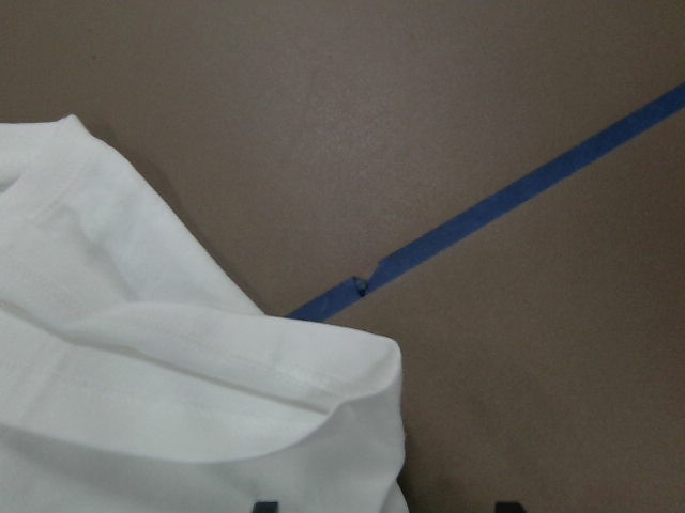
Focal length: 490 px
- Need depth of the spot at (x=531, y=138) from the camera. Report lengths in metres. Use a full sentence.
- The spot at (x=531, y=138) sits 0.218 metres from the camera.
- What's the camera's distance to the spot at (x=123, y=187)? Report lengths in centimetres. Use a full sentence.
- The distance between the lens and the spot at (x=123, y=187) is 22.6 centimetres.
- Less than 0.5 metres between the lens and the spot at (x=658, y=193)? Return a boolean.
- True
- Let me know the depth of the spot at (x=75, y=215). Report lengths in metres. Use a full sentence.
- From the viewpoint of this photo, the spot at (x=75, y=215) is 0.221 metres away.
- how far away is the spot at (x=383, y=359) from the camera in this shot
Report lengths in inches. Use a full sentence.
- The distance between the lens and the spot at (x=383, y=359) is 7.1 inches.
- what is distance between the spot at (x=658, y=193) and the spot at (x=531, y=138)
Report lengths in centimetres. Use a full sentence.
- Measured in 3D, the distance from the spot at (x=658, y=193) to the spot at (x=531, y=138) is 5.6 centimetres.
